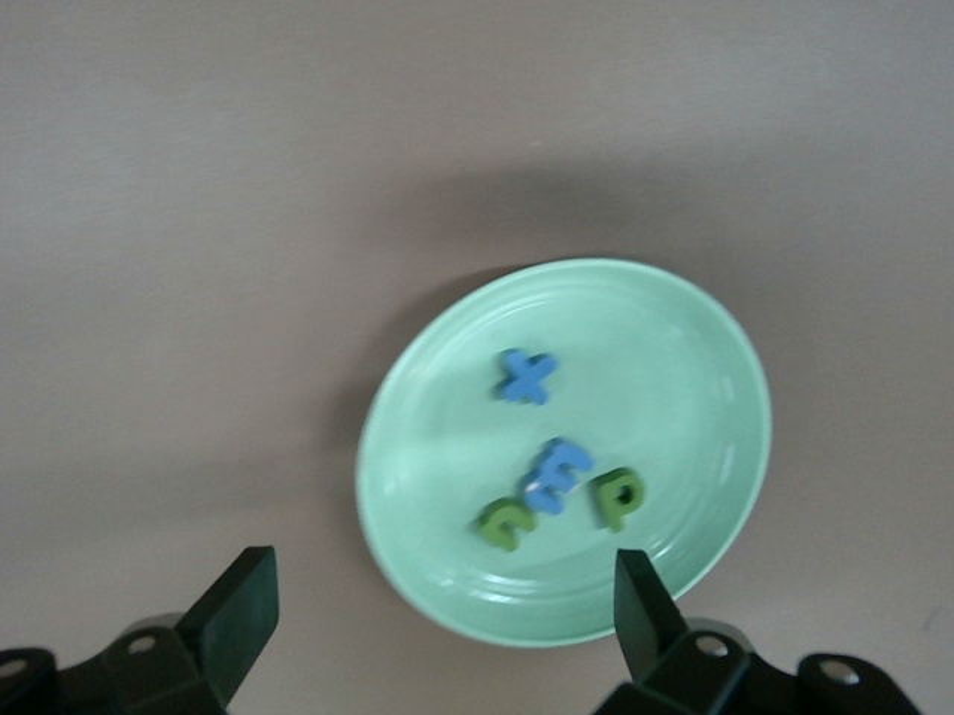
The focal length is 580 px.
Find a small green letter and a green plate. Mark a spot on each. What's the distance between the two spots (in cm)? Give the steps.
Small green letter: pixel (620, 492), depth ≈ 30.6 cm
Green plate: pixel (658, 388), depth ≈ 29.2 cm
Offset across the image ≈ 5.8 cm
Depth offset = 30.6 - 29.2 = 1.4 cm
Total distance = √(offset across the image² + depth offset²) = √(5.8² + 1.4²) = 6.0 cm
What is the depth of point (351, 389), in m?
0.270
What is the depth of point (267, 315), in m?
0.253
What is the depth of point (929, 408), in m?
0.335
